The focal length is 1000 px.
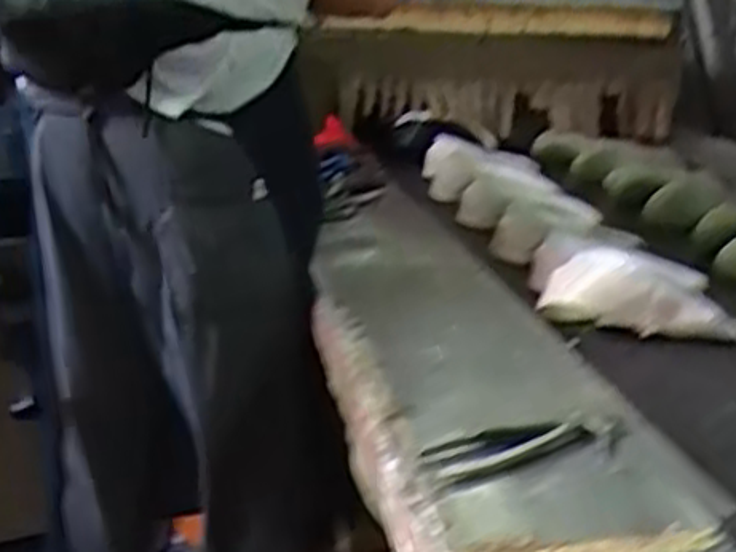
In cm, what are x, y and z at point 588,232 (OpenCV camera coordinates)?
(35.5, -7.1, 161.3)

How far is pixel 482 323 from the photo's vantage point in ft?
3.72

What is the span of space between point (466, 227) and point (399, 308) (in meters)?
0.61

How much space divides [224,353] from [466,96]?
121.9cm

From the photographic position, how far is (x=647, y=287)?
3.943 ft

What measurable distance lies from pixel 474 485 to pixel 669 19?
6.470ft

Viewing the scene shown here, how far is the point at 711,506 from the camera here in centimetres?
73.9

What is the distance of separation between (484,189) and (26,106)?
0.92 m

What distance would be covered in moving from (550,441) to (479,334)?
266 millimetres

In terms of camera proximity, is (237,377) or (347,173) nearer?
(237,377)

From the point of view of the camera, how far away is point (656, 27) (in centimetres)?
249.5

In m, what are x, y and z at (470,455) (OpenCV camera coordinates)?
(0.084, 0.147, 0.823)

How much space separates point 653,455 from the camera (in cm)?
81.7

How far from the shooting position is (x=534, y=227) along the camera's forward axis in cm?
154.6

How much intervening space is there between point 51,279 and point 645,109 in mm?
1688

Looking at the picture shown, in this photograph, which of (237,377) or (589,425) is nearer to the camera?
(589,425)

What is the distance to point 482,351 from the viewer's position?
1.05 m

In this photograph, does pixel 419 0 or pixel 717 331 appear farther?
pixel 419 0

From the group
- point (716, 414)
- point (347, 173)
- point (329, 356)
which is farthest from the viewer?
point (347, 173)

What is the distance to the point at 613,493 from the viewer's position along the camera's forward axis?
2.528ft

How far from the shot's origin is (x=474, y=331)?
3.614 ft

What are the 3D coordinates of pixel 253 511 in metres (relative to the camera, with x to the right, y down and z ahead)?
(-0.187, 0.382, 1.631)

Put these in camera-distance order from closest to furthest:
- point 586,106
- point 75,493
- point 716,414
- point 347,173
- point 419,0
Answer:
1. point 716,414
2. point 75,493
3. point 347,173
4. point 586,106
5. point 419,0
